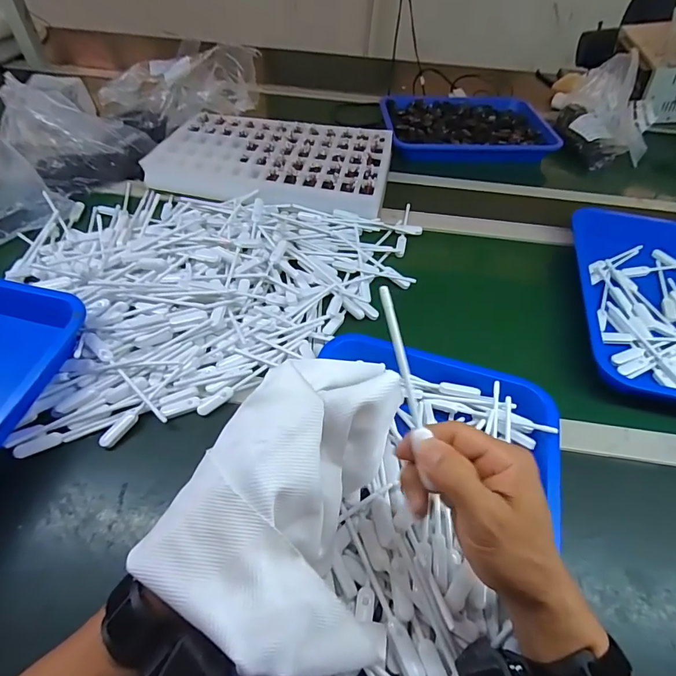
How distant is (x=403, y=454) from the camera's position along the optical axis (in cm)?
29.4

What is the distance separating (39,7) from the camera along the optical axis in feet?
6.44

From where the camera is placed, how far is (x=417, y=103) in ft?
3.29

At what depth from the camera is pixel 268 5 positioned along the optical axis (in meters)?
2.05

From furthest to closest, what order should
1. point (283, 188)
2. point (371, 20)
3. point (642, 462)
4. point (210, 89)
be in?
point (371, 20) → point (210, 89) → point (283, 188) → point (642, 462)

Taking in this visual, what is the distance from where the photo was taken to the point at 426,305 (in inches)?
24.96

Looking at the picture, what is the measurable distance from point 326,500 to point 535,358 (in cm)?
38.9

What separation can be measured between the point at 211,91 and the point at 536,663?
993 millimetres

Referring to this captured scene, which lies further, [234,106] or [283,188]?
[234,106]

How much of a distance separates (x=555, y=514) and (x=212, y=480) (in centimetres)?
30.5

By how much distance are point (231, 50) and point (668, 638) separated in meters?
1.09

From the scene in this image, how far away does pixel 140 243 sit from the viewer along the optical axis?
0.60m

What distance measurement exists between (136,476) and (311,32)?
2291mm

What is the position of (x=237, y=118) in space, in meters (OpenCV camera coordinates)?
(-0.215, -0.470, 0.896)

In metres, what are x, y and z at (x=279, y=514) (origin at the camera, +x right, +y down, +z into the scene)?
(-0.040, 0.120, 0.285)

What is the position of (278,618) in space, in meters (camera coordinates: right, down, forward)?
(-0.038, 0.177, 0.264)

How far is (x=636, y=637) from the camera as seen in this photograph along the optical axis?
0.36 meters

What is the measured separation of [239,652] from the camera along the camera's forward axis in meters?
0.25

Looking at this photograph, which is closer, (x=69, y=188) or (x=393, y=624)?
(x=393, y=624)

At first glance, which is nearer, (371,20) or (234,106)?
(234,106)

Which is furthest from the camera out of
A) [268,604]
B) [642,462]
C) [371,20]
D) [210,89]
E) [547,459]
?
[371,20]

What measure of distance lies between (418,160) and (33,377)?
769 millimetres

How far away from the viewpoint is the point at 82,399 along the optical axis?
467 millimetres
